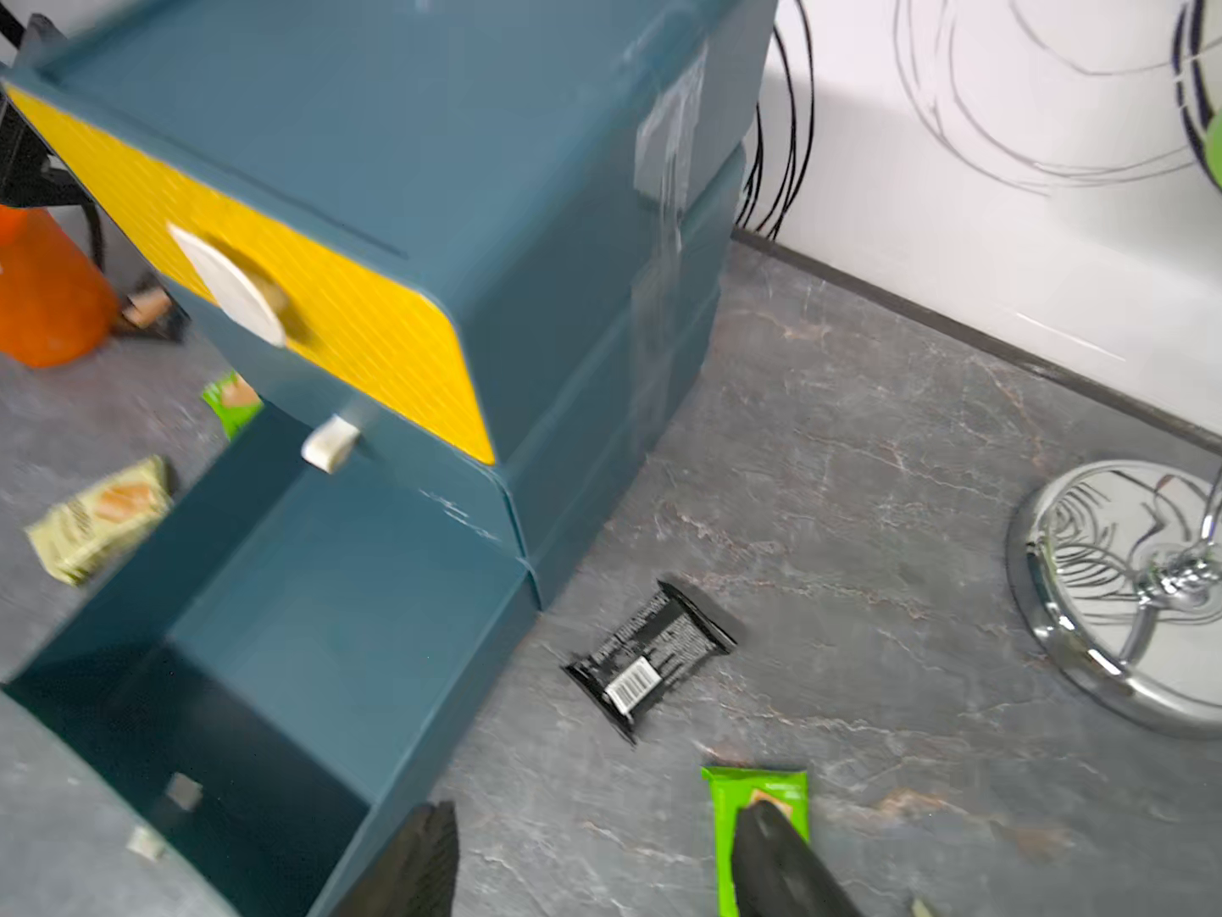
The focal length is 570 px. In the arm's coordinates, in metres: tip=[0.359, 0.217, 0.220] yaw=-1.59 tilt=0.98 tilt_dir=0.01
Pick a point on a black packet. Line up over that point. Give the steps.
Black packet: at (680, 630)
Spot straight below the gripper: (620, 843)
Offset right in the image ≈ 0.034 m
Offset up in the image ≈ 0.095 m
Image right, in the arm's axes = (cos(yaw), sin(yaw)) = (cos(-1.59), sin(-1.59)) = (-0.019, -1.000)
Image up, in the arm's axes = (-sin(yaw), cos(yaw)) = (1.000, -0.019)
Move = offset right × image right + offset up × image up = 0.034 × (-0.019, -1.000) + 0.095 × (1.000, -0.019) = (0.094, -0.036) m
Goal = tip + move = (0.359, 0.217) + (0.094, -0.036) = (0.453, 0.181) m
Distance to move = √(0.094² + (-0.036)²) = 0.101 m
Lined up before the move (within 0.02 m)? 0.101 ≥ 0.02, so no
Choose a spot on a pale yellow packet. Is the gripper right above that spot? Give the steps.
Pale yellow packet: at (98, 524)
Spot straight below the gripper: (620, 843)
Offset right in the image ≈ -0.318 m
Offset up in the image ≈ 0.159 m
Image right, in the arm's axes = (cos(yaw), sin(yaw)) = (cos(-1.59), sin(-1.59)) = (-0.019, -1.000)
Image up, in the arm's axes = (-sin(yaw), cos(yaw)) = (1.000, -0.019)
Move = offset right × image right + offset up × image up = -0.318 × (-0.019, -1.000) + 0.159 × (1.000, -0.019) = (0.165, 0.315) m
Goal = tip + move = (0.359, 0.217) + (0.165, 0.315) = (0.524, 0.532) m
Distance to move = √(0.165² + 0.315²) = 0.356 m
Lined up (within 0.02 m)? 0.356 ≥ 0.02, so no
